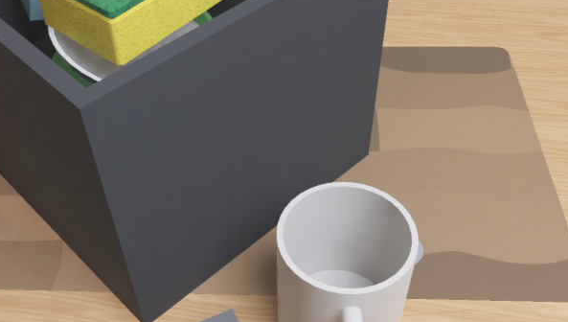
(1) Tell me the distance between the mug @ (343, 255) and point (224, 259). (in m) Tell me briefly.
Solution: Somewhere around 0.073m.
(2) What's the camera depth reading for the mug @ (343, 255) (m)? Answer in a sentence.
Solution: The camera is 0.398m from the mug @ (343, 255).
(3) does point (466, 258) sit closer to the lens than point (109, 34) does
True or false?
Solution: False
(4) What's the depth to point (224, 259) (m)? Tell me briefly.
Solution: Depth: 0.411m.
